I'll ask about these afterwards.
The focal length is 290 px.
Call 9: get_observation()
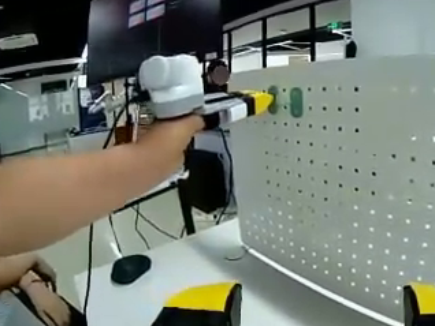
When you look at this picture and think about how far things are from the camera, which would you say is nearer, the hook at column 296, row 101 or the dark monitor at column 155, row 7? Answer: The hook.
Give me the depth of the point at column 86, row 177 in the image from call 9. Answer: Approximately 29.7cm.
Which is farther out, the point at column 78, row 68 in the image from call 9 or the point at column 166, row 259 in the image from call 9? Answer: The point at column 78, row 68 in the image from call 9.
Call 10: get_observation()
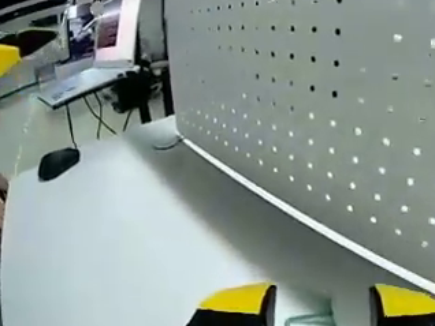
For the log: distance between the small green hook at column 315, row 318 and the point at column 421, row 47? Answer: Approximately 21.9cm.
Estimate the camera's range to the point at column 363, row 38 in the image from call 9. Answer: Approximately 248.4cm.
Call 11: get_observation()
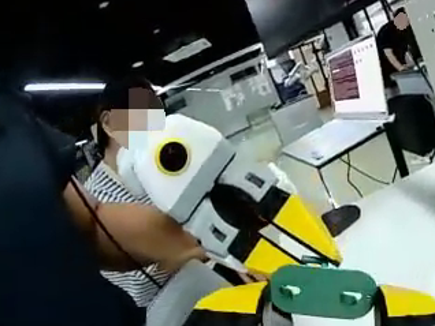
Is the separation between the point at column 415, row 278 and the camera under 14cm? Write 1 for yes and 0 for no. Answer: 0
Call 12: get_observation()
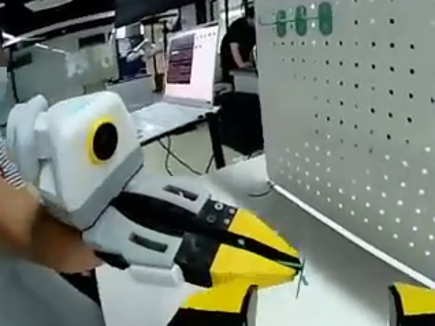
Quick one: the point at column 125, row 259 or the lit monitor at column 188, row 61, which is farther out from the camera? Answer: The lit monitor at column 188, row 61.
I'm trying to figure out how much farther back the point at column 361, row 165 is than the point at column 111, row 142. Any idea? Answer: Approximately 16.1cm.
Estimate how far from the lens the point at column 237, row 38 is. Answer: Approximately 330.0cm.
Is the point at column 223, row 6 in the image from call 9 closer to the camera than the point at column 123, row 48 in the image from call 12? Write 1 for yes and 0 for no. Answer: 1
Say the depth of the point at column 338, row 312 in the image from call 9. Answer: Approximately 37.9cm.
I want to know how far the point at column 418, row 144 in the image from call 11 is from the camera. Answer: Approximately 217.9cm.
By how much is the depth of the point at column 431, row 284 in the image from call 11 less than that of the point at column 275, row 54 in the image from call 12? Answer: 17.0cm.
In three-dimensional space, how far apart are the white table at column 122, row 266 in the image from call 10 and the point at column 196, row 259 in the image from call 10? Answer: Approximately 8.4cm.
